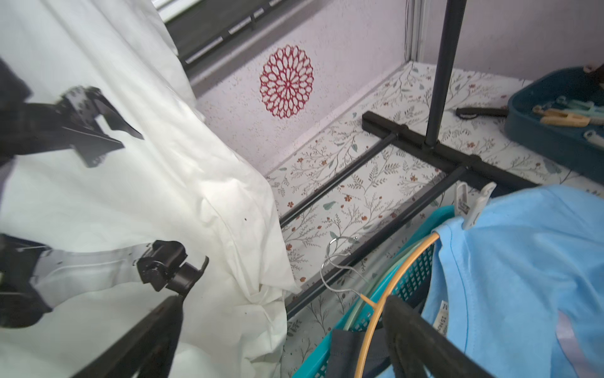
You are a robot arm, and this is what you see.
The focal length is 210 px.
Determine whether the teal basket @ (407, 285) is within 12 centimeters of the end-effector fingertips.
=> Nope
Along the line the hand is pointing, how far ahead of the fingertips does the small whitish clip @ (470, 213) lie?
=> 13.7 centimeters
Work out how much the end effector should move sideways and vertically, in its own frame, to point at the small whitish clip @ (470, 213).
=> 20.6 centimeters right, 4.3 centimeters down
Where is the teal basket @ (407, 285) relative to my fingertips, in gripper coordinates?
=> 15.9 centimeters right, 14.6 centimeters down, 13.1 centimeters forward
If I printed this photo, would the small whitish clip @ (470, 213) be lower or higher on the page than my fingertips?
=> Higher
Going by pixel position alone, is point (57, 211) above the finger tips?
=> Yep
